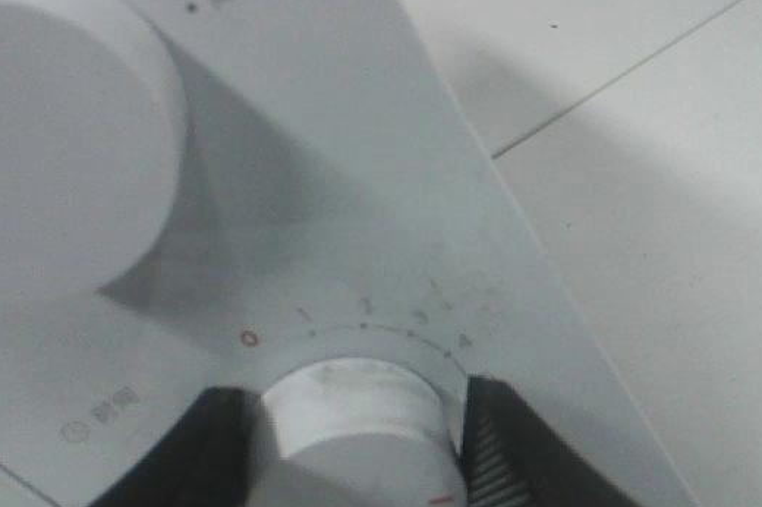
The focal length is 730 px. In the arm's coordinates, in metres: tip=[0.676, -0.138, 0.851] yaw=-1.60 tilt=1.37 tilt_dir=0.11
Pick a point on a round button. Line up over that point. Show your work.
Round button: at (34, 97)
Where the gripper would land: (350, 437)
Error right in the image ≈ 0.004 m
Error up in the image ≈ -0.004 m
Image right, in the arm's axes = (cos(yaw), sin(yaw)) = (cos(-1.60), sin(-1.60)) = (-0.029, -1.000)
Image up, in the arm's axes = (-sin(yaw), cos(yaw)) = (1.000, -0.029)
Move = error right · image right + error up · image up = 0.004 · (-0.029, -1.000) + (-0.004) · (1.000, -0.029) = (-0.004, -0.004) m
Target = tip + move = (0.676, -0.138) + (-0.004, -0.004) = (0.672, -0.142) m
Distance to move = √((-0.004)² + (-0.004)²) = 0.006 m
Lined up before moving (within 0.02 m)? 0.006 < 0.02, so yes
